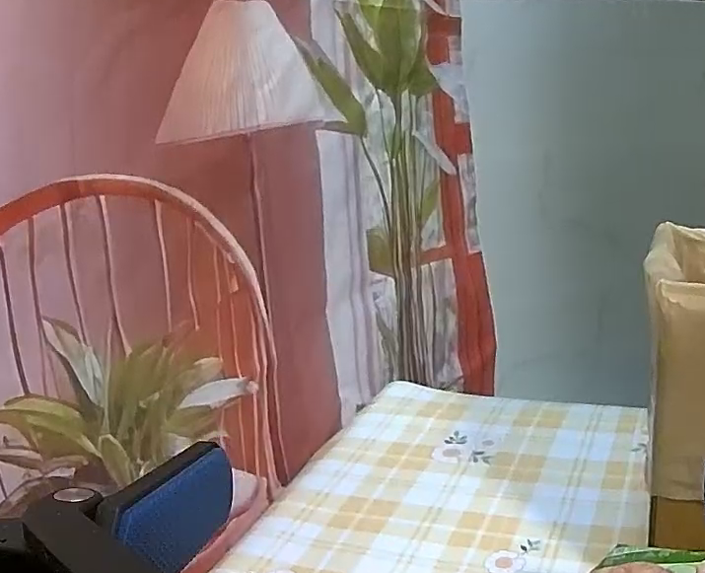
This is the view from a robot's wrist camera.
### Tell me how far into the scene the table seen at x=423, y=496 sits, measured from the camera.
Close to 60.8 cm.

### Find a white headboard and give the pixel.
I can't find the white headboard in this picture.

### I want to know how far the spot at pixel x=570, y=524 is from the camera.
About 53.8 cm.

